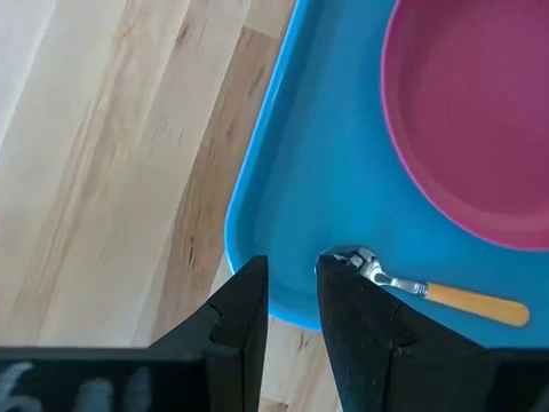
1. For this image, determine the depth of the point at <26, 25>. Give it in inches. Reply in plain English.
Along the camera's viewing axis, the point at <26, 25> is 10.5 inches out.
2. Tell me which of the point at <420, 326> and the point at <317, 247> is more distant from the lens. Reply in plain English.
Of the two, the point at <420, 326> and the point at <317, 247>, the farther is the point at <317, 247>.
3. Give me the range from the camera to the point at <332, 388>. Give it in inches. Reply in plain English.
The point at <332, 388> appears at a camera distance of 11.6 inches.
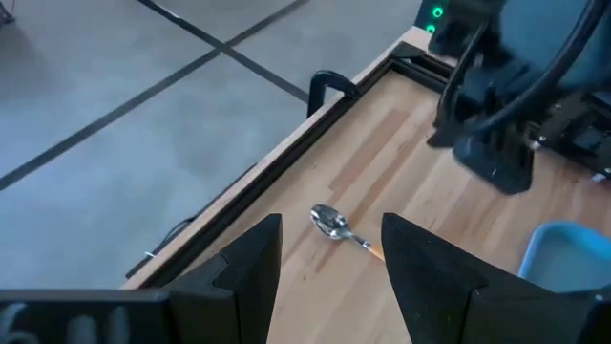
4. For this image, determine the depth of the point at <320, 139>. Give it in inches. Reply in plain English.
Along the camera's viewing axis, the point at <320, 139> is 21.5 inches out.
5. Tell me which of the point at <26, 178> and the point at <30, 33> is more distant from the lens. Reply in plain English.
Of the two, the point at <26, 178> and the point at <30, 33>, the farther is the point at <30, 33>.
6. Give me the range from the camera to the point at <188, 117>. Give it in inches. Reply in plain English.
The point at <188, 117> appears at a camera distance of 67.4 inches.
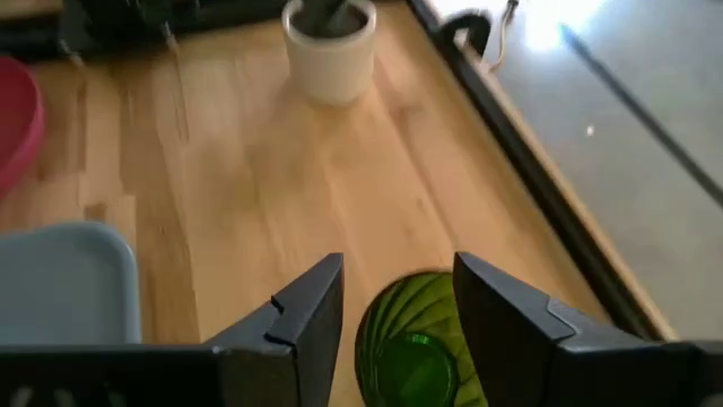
7. For this image, determine the depth of the point at <362, 265>. Give it in inches. Reply in plain English.
Along the camera's viewing axis, the point at <362, 265> is 12.6 inches out.
8. Tell me which of the point at <444, 123> and the point at <435, 261> is more distant from the lens. Reply in plain English.
Of the two, the point at <444, 123> and the point at <435, 261>, the farther is the point at <444, 123>.
9. Give me the range from the camera to the point at <699, 88>. Give it in inches. Reply in plain English.
The point at <699, 88> appears at a camera distance of 67.8 inches.
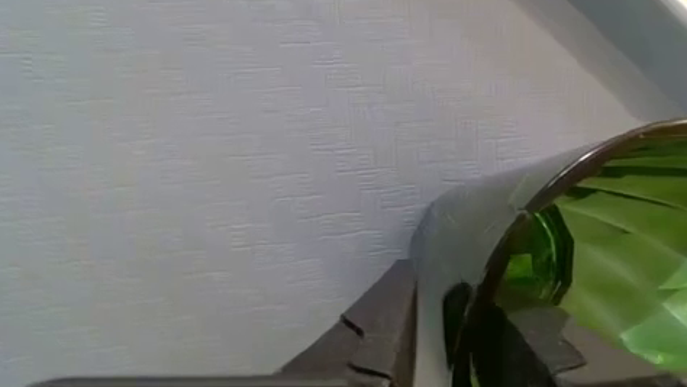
10. For this image, determine the depth of the point at <242, 16>. Give it in inches. Reply in plain English.
Along the camera's viewing axis, the point at <242, 16> is 7.3 inches out.
11. Tell me which of the point at <358, 361> and the point at <412, 167> is more distant from the lens. Reply in plain English.
Of the two, the point at <358, 361> and the point at <412, 167>, the farther is the point at <412, 167>.
12. Give me the range from the camera to the point at <205, 319>. Give it in inches. Reply in plain English.
The point at <205, 319> appears at a camera distance of 7.3 inches.
